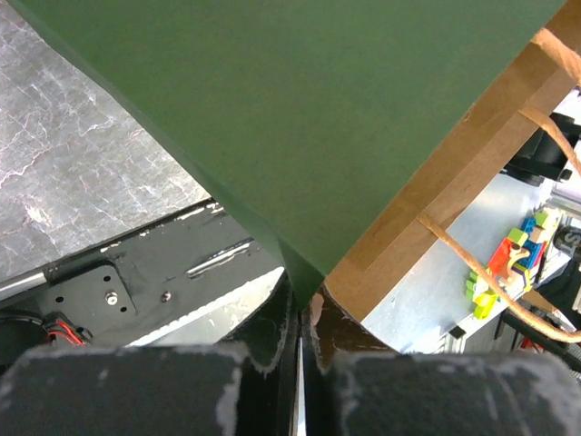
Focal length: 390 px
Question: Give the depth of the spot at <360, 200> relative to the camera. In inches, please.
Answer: 3.6 inches

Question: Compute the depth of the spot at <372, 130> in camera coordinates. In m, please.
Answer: 0.094 meters

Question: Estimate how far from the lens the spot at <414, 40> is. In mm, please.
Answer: 98 millimeters

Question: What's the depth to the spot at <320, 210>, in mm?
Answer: 92 millimeters

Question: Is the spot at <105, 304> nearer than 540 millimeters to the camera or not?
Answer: yes

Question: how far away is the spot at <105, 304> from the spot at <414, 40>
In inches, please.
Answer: 14.4 inches

